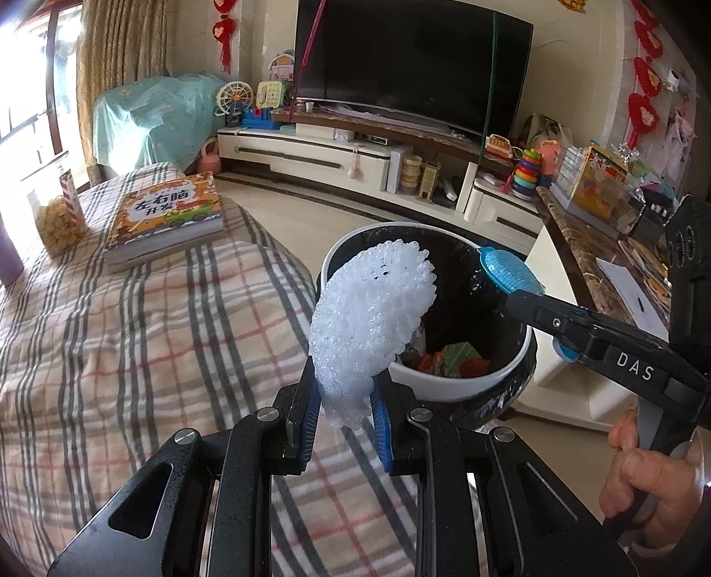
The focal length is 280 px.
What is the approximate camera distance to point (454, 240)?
0.304m

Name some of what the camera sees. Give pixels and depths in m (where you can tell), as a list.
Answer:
- book [170, 218]: 0.278 m
- marble counter [581, 249]
- bin [468, 384]: 0.170 m
- white foam net [374, 321]
- TV cabinet [311, 155]: 1.327 m

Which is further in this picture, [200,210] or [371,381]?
[200,210]

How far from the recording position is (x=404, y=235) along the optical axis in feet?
1.015

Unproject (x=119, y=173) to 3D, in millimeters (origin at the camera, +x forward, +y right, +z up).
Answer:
(1261, -1603, 811)

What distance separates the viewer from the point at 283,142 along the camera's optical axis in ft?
4.370

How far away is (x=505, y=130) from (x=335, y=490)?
1.431 metres

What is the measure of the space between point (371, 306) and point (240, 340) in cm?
13.8

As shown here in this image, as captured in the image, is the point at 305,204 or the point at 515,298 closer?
the point at 515,298

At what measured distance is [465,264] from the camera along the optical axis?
1.009ft

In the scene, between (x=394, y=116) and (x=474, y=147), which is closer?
(x=474, y=147)

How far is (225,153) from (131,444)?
6.062 feet

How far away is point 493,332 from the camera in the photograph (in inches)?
10.99

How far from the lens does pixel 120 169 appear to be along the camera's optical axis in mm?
1238

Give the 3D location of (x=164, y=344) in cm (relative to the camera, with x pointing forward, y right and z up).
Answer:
(18.1, -15.2, -4.4)

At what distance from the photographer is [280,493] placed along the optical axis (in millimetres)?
127

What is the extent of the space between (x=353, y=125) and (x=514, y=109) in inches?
30.99

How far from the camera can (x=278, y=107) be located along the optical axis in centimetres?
134.1
